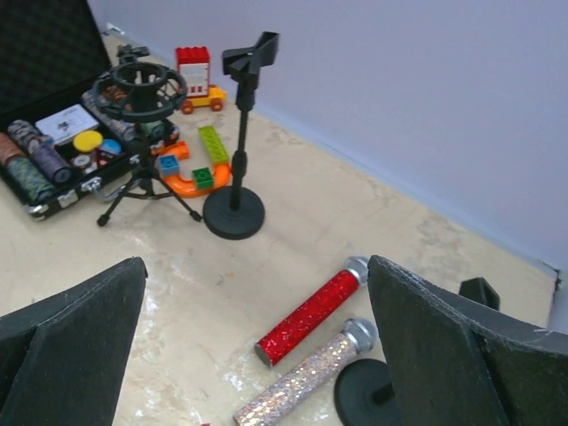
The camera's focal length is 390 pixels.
### Need the left-right offset of the red microphone @ column 288, row 333 wrt the fingertips. (Unit: millimetres)
Right by 45 millimeters.

### Project the fingertip-to-red microphone @ column 288, row 333 vector onto the approach axis: how long is it in millimetres?
169 millimeters.

